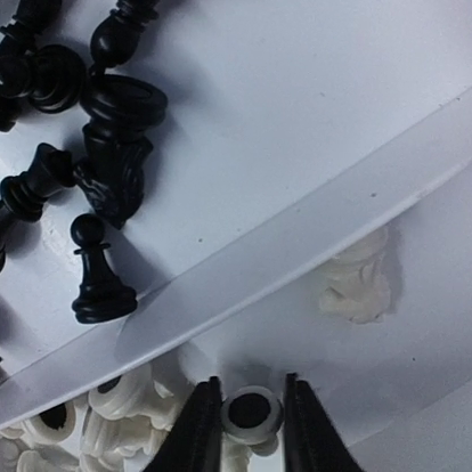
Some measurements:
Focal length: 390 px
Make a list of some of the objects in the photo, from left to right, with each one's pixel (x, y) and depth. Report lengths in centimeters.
black chess piece: [103, 298], 8.0 cm
black chess piece: [121, 110], 6.6 cm

